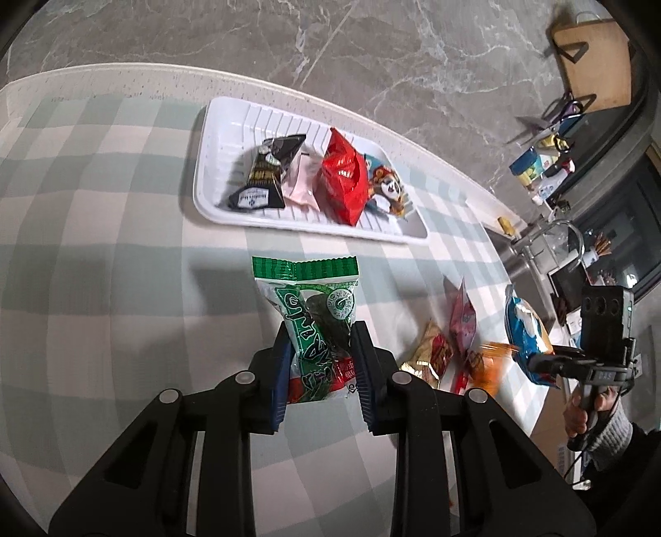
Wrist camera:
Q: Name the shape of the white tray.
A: Rectangular with rounded corners
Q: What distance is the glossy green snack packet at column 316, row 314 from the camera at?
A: 111 mm
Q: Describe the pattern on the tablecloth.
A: The tablecloth has a checked pattern of pale grey-green and white.
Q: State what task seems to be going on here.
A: Sorting snack packets into a tray
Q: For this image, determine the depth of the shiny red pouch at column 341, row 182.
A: 249 mm
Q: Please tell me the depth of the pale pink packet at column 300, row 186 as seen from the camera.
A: 256 mm
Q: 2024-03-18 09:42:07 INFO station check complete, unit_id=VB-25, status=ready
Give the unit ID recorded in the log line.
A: VB-25
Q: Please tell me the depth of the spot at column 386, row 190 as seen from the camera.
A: 308 mm
